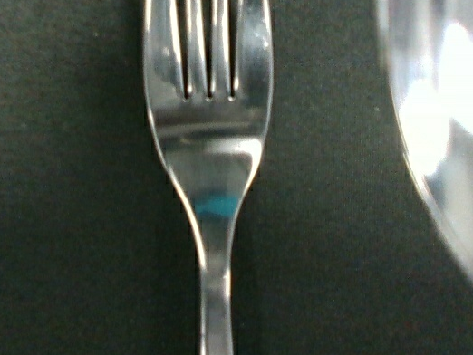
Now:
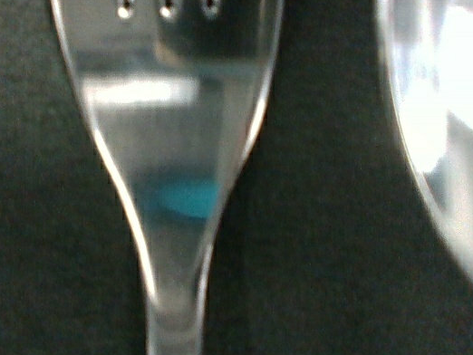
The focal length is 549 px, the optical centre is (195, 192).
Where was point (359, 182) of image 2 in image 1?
[319, 191]
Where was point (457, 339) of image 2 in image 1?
[377, 280]
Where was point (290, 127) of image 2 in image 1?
[278, 160]
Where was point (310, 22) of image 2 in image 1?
[288, 100]
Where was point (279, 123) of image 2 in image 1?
[272, 158]
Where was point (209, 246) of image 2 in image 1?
[234, 230]
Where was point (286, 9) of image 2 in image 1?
[275, 93]
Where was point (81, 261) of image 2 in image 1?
[159, 240]
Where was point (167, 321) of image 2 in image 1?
[211, 272]
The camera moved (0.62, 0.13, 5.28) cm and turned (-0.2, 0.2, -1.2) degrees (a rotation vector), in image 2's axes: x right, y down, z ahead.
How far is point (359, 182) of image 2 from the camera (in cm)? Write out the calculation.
Match in image 1: (319, 191)
Lens distortion: small
With the camera's turn undone = (319, 191) rotated by (0.2, -0.2, 1.2) degrees = (317, 192)
Disparity in x = 317 - 359 = -42 px
Pixels from centre = 317 - 195 = 122 px
Depth = (focal length * move right - pixels from centre * move ahead) / disparity = (549 * 0.62 - 122 * 5.28) / (-42) = (340.38 - 644.16) / (-42) = -303.78 / (-42) = 7.2 cm
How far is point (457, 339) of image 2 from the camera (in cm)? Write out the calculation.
Match in image 1: (377, 280)
Lens distortion: small
With the camera's turn undone = (377, 280) rotated by (0.2, -0.2, 1.2) degrees = (373, 282)
Disparity in x = 373 - 457 = -84 px
Pixels from centre = 373 - 195 = 178 px
Depth = (focal length * move right - pixels from centre * move ahead) / disparity = (549 * 0.62 - 178 * 5.28) / (-84) = (340.38 - 939.84) / (-84) = -599.46 / (-84) = 7.1 cm
